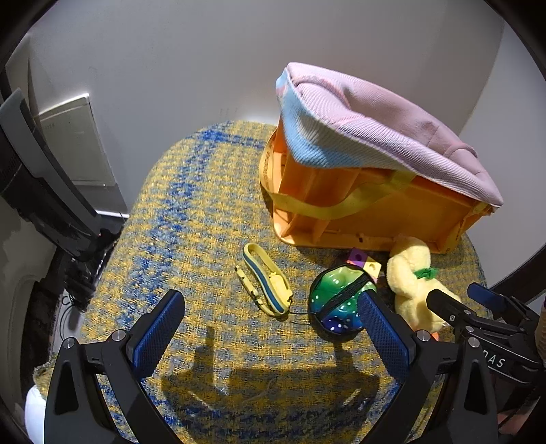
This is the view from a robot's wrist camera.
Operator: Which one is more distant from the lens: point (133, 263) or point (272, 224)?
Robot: point (272, 224)
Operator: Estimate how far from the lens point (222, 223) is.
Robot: ~0.231 m
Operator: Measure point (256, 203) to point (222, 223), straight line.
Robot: ~0.050 m
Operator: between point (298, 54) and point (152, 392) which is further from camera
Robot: point (298, 54)
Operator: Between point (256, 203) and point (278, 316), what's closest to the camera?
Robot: point (278, 316)
